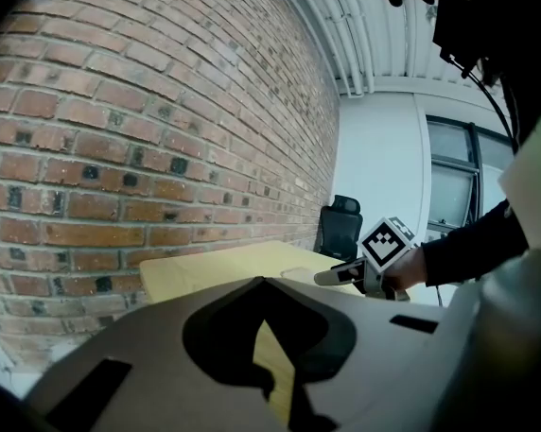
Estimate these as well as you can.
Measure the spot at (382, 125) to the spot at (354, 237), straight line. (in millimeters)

1522 millimeters

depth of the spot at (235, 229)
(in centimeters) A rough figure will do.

51 centimeters

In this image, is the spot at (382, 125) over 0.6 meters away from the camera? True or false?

True

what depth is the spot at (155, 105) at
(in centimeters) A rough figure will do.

21 centimeters

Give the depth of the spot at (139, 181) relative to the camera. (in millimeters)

233 millimeters

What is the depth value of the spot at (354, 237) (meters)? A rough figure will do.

1.44 meters

